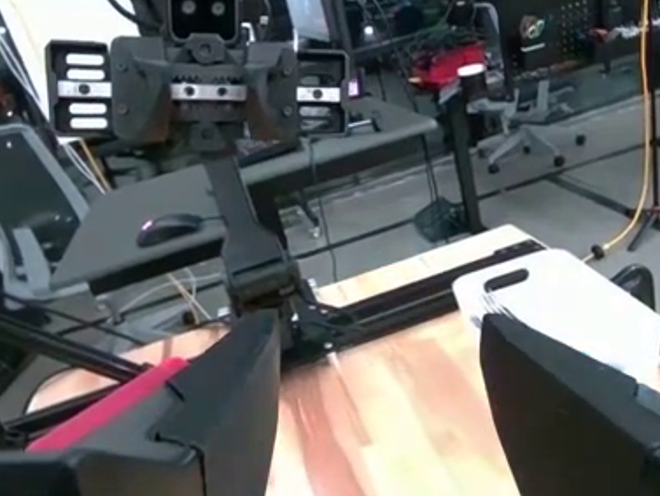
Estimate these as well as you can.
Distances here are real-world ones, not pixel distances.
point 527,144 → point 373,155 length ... 2.91 meters
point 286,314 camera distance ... 0.71 meters
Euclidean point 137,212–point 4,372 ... 2.03 meters
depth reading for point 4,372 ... 2.82 meters
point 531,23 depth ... 2.18 meters
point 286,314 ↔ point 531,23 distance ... 1.94 meters
